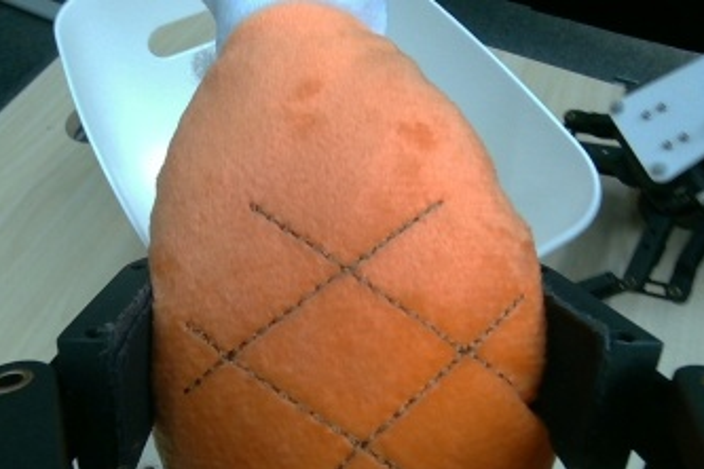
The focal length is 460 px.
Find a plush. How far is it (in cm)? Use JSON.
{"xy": [349, 349], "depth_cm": 6.4}
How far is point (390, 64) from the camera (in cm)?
7.3
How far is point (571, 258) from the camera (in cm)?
33.4
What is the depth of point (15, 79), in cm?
140.0
